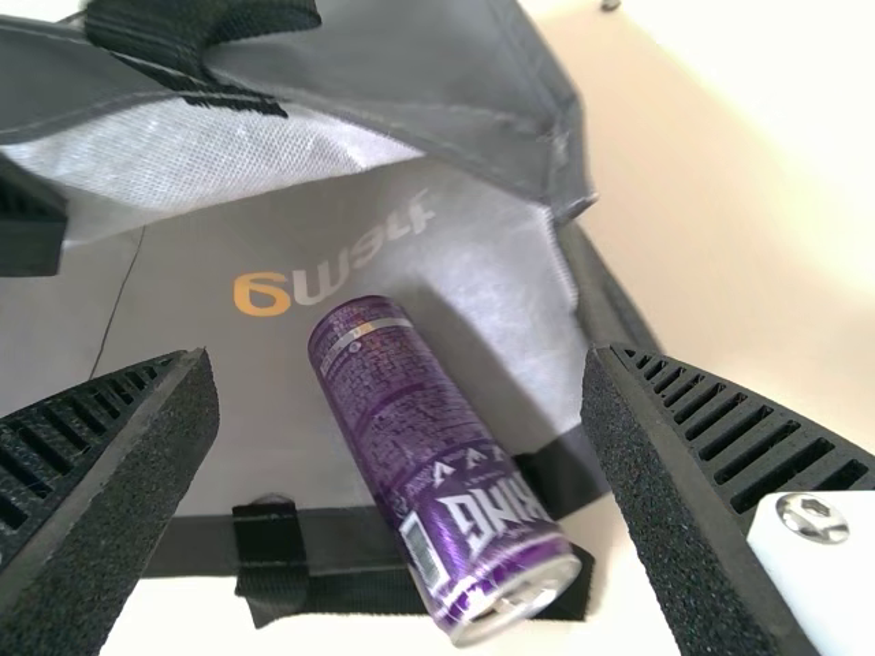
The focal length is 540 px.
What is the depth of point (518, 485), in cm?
22.7
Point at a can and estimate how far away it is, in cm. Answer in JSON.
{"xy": [431, 466], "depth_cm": 22.3}
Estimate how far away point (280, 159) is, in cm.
14.8
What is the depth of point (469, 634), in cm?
20.3
